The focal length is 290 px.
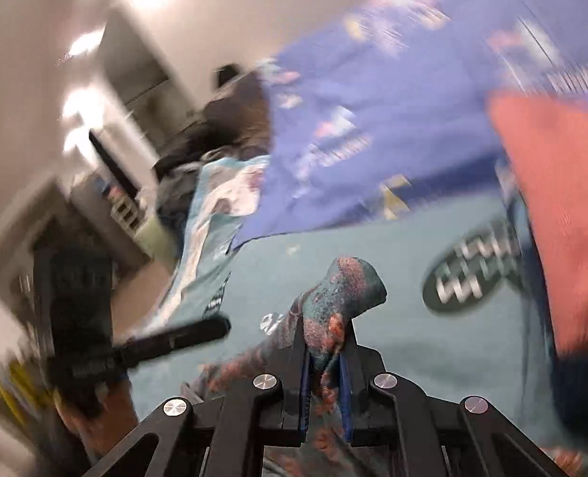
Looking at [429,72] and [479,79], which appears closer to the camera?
[479,79]

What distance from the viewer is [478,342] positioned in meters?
0.176

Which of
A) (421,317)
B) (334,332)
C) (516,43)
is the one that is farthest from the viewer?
(516,43)

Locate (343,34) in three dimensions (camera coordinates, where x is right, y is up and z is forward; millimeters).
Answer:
(149, 714, 832)

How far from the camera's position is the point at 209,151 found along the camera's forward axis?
48.31 inches

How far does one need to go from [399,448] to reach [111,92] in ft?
10.905

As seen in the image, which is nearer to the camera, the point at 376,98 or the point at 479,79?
the point at 479,79

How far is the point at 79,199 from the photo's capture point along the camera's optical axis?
3204mm

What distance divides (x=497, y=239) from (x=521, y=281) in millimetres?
61

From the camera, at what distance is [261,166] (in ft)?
3.577

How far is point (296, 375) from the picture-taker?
0.092m

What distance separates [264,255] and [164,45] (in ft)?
5.599

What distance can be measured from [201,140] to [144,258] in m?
3.370

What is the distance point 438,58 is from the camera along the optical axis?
0.562 metres

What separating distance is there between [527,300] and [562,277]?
0.139m

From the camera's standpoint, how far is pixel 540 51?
1.182ft

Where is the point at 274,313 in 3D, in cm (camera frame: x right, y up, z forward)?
(-2.6, -9.5, 36.4)

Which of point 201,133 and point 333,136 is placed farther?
point 201,133

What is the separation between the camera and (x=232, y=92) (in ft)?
3.869

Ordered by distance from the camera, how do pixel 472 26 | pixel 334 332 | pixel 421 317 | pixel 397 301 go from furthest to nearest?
pixel 472 26
pixel 397 301
pixel 421 317
pixel 334 332

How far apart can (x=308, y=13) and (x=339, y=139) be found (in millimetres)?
661

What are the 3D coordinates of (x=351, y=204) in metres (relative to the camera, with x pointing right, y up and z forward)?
(0.109, 0.066, 0.558)

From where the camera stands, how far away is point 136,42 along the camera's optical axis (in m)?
2.171
